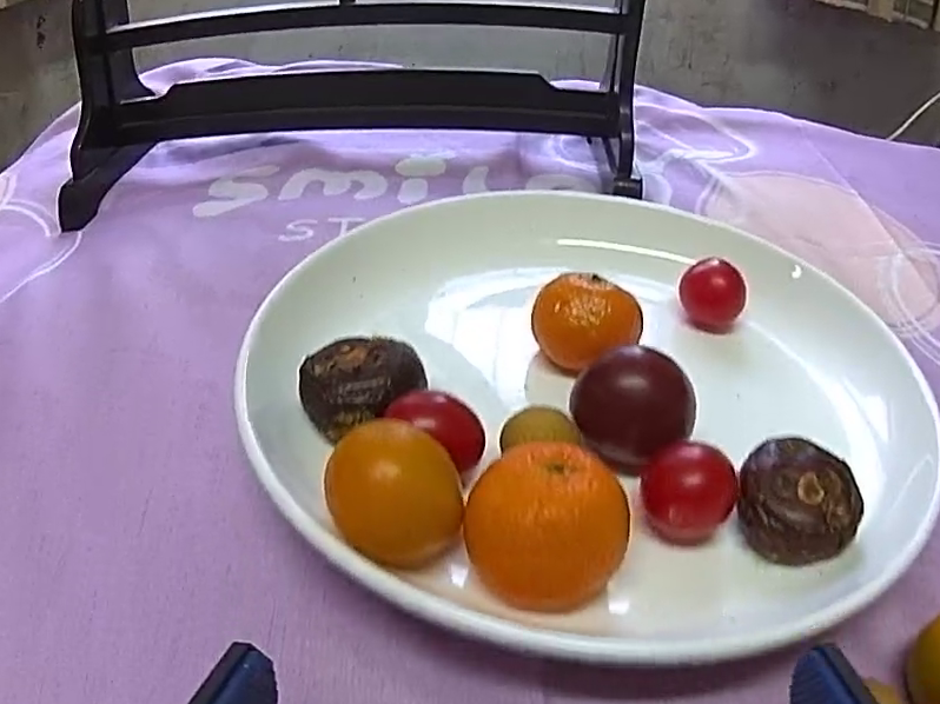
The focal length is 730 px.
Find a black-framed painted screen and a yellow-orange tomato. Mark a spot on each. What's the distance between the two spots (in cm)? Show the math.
Black-framed painted screen: pixel (355, 74), depth ≈ 39.8 cm
Yellow-orange tomato: pixel (392, 492), depth ≈ 18.3 cm
Offset in the image plane ≈ 26.1 cm
Depth offset = 39.8 − 18.3 = 21.5 cm
Distance = √(offset in the image plane² + depth offset²) = √(26.1² + 21.5²) = 33.8 cm
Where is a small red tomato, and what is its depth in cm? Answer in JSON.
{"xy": [710, 292], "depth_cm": 30.1}
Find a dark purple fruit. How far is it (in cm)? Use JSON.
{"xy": [634, 406], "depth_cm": 22.5}
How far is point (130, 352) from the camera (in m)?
0.274
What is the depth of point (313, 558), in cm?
21.5
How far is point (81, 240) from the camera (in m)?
0.349
